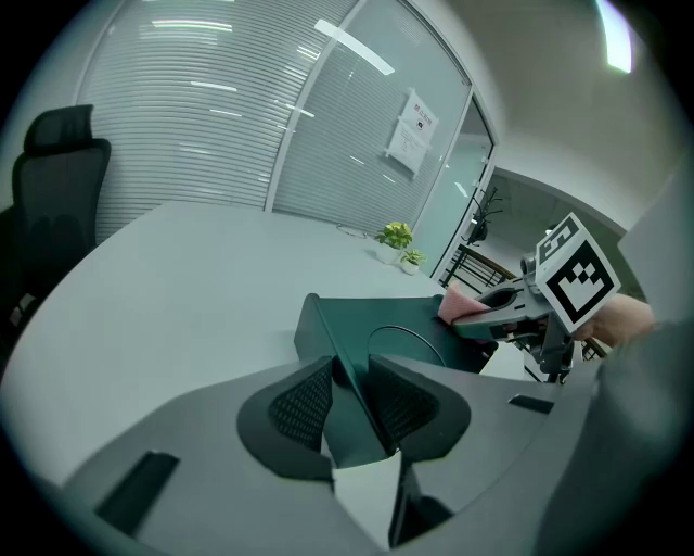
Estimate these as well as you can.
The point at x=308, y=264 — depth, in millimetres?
Looks like 367 mm.
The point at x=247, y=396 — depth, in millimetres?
Looks like 53 mm.
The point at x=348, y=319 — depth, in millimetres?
Looks like 143 mm.
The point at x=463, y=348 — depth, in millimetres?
Looks like 163 mm.
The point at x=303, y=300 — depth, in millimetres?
Looks like 253 mm.
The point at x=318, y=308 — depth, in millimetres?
Looks like 134 mm.
